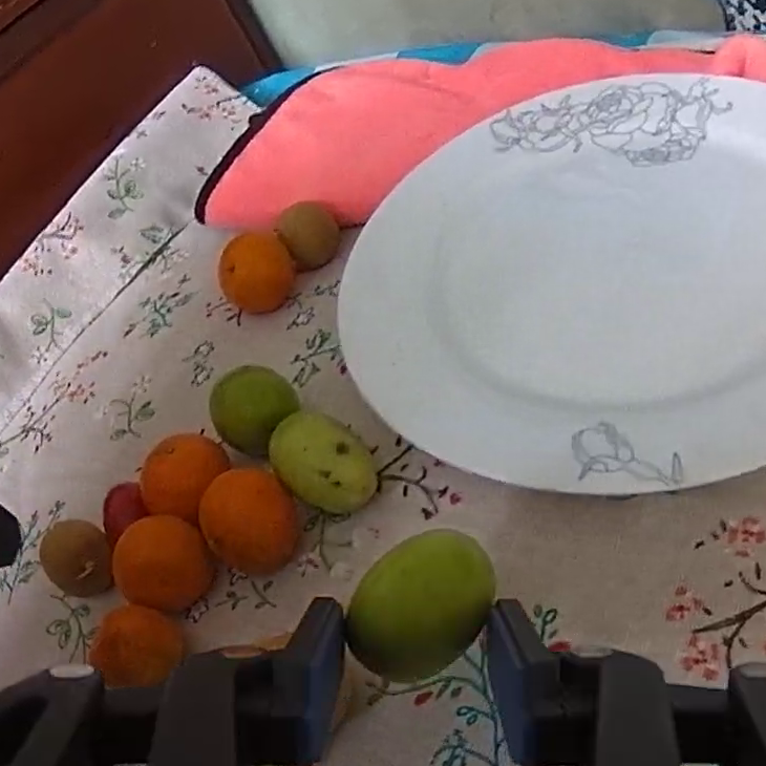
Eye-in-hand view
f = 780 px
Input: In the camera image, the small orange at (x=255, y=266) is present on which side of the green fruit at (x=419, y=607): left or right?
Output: Left
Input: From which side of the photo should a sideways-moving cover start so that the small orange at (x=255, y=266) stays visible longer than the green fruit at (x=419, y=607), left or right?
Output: Right
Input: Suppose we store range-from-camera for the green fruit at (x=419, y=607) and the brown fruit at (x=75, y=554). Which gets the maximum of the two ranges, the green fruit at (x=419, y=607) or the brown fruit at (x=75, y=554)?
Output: The brown fruit
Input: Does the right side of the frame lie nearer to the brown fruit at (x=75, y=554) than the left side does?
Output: No
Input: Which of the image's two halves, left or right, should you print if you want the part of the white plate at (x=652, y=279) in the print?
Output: Right
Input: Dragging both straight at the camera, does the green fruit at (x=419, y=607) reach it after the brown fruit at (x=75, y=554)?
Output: No
